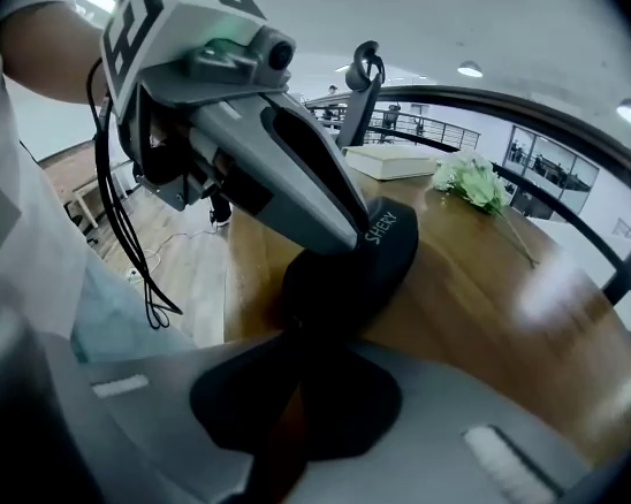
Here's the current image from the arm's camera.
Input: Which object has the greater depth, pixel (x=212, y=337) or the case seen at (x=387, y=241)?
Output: pixel (x=212, y=337)
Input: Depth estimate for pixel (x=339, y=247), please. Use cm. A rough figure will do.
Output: 11 centimetres
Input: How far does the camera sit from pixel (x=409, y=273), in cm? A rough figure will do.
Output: 16 centimetres
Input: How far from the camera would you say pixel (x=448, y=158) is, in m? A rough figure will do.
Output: 0.29 metres
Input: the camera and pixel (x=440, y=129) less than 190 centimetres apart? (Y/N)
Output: N
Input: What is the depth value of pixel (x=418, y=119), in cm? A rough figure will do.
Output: 366 centimetres
